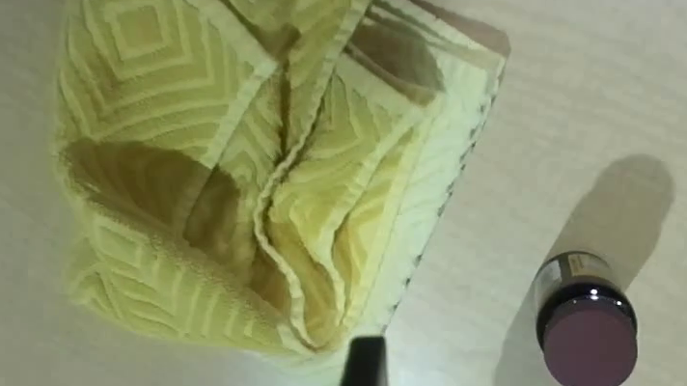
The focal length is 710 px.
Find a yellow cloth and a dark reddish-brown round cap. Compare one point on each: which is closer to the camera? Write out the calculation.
Yellow cloth: at (275, 97), depth ≈ 33.9 cm
Dark reddish-brown round cap: at (588, 332), depth ≈ 29.9 cm
Depths: 29.9 < 33.9
Closer: dark reddish-brown round cap
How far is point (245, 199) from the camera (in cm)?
35.4
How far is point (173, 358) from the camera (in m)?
0.42
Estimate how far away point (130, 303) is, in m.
0.35
